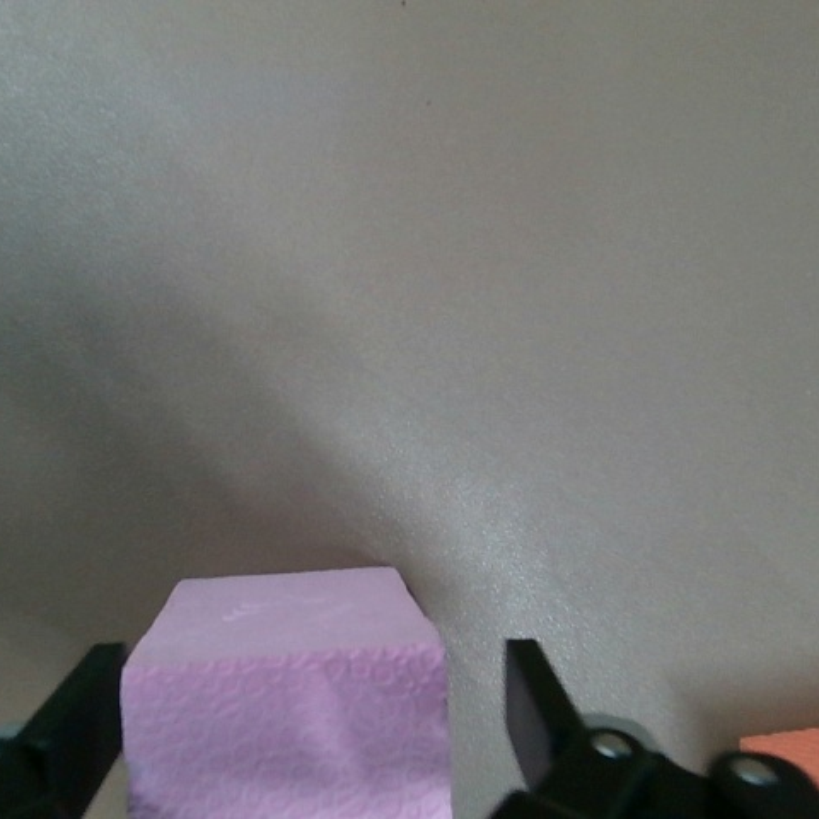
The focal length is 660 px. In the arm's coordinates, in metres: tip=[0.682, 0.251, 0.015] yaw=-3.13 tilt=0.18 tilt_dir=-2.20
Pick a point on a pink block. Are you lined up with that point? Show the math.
Pink block: pixel (292, 700)
Going straight down, the gripper lands at: (319, 652)
Error right in the picture ≈ -0.007 m
Error up in the picture ≈ 0.008 m (measured parallel to the ground, though from here the point appears below the landing spot)
Picture right, in the arm's axes = (cos(yaw), sin(yaw)) = (cos(-3.13), sin(-3.13)) = (-1.000, -0.012)
Picture up, in the arm's axes = (-sin(yaw), cos(yaw)) = (0.012, -1.000)
Move = error right × picture right + error up × picture up = -0.007 × (-1.000, -0.012) + 0.008 × (0.012, -1.000) = (0.007, -0.008) m
Target = tip + move = (0.682, 0.251) + (0.007, -0.008) = (0.689, 0.243) m
Length of the move = √(0.007² + (-0.008)²) = 0.011 m
Lined up (within 0.02 m)? 0.011 < 0.02, so yes
